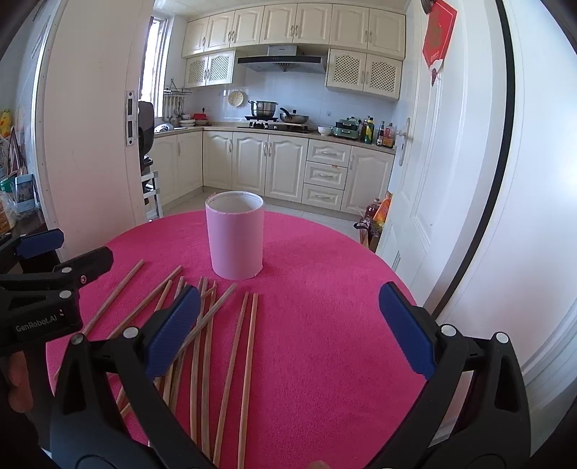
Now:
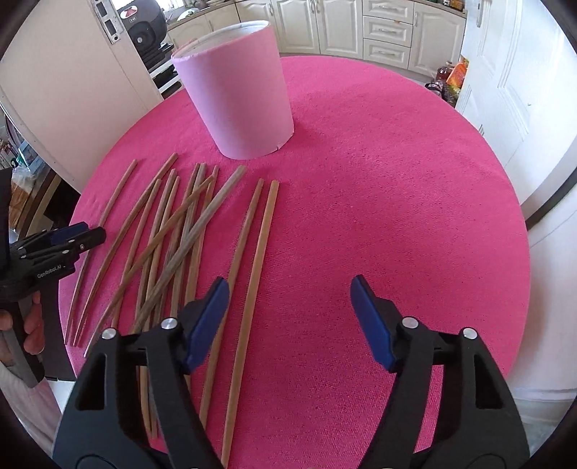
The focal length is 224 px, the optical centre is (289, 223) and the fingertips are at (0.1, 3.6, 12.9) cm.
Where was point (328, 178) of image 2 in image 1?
[286, 294]
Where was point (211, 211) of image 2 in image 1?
[217, 307]
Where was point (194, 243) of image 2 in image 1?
[206, 325]
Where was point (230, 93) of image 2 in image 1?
[238, 240]
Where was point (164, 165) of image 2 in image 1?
[174, 272]
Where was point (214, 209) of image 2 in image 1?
[218, 306]
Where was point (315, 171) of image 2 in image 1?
[278, 290]
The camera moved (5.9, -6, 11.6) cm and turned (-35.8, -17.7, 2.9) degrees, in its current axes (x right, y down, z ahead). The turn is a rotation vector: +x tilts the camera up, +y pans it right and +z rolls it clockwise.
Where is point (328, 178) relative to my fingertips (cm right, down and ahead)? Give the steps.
Match in image 1: (286, 294)
Lens distortion: too large to triangulate
Depth ≈ 17.1 cm
Right of the camera = (x − centre x) × depth ÷ focal length = (328 − 289) × 17.1 ÷ 224 = 3.0 cm
Down from the camera = (y − centre y) × depth ÷ focal length = (178 − 223) × 17.1 ÷ 224 = -3.4 cm
Offset = (right, down, depth) − fingertips = (3.0, -3.4, 17.1) − (0.1, 3.6, 12.9) = (2.9, -7.0, 4.2) cm
Would the fingertips close on that exact spot? no
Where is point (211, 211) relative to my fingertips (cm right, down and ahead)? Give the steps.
Match in image 1: (217, 307)
Lens distortion: small
Corrected for the turn = (217, 307) rotated by (35.8, 17.7, -2.9) degrees = (292, 162)
Parallax in x = 292 − 211 = 81 px
Pixels from centre = 292 − 289 = 3 px
Depth = (focal length × move right − pixels from centre × move ahead) ÷ parallax = (224 × 5.9 − 3 × 11.6) ÷ 81 = (1321.6 − 34.8) ÷ 81 = 1286.8 ÷ 81 = 15.9 cm
Right of the camera ≈ -5.9 cm
Down from the camera ≈ -0.8 cm
Offset = (right, down, depth) − fingertips = (-5.9, -0.8, 15.9) − (0.1, 3.6, 12.9) = (-6.0, -4.4, 3.0) cm
Would the fingertips close on that exact spot? no
